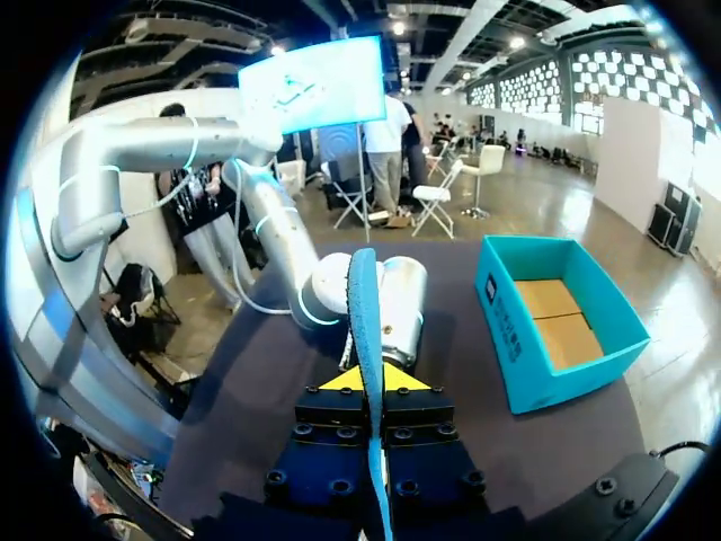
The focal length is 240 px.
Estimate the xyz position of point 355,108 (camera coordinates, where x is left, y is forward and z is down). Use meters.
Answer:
(0.133, 1.228, -1.068)

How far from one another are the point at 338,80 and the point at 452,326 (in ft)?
5.056

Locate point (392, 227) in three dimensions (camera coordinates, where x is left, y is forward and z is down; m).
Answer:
(-0.180, 2.608, -0.558)

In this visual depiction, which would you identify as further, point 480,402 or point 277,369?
point 277,369

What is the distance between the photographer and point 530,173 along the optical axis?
14.262ft

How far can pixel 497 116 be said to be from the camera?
4767mm

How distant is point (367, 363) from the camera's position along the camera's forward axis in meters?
0.090

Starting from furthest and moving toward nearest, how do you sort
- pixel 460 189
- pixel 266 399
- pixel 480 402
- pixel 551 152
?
pixel 551 152
pixel 460 189
pixel 266 399
pixel 480 402

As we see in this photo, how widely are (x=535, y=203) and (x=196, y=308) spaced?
15.622ft

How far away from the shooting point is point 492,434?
0.290 meters

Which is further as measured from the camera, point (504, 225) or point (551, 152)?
point (551, 152)

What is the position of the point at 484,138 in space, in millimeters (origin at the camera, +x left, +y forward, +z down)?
(-2967, 5192, -3802)

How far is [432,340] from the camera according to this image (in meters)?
0.465

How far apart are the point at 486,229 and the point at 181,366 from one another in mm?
3224

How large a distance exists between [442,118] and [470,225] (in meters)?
4.531

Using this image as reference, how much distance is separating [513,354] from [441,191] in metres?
2.202

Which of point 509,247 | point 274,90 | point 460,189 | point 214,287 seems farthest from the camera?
point 460,189

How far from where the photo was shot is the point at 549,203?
314.1 cm

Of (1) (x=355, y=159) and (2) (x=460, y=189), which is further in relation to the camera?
(2) (x=460, y=189)

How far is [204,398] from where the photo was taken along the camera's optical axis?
0.356 meters

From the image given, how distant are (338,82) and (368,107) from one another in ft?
0.896

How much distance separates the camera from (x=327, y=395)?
0.270 feet

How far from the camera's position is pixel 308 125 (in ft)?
4.301
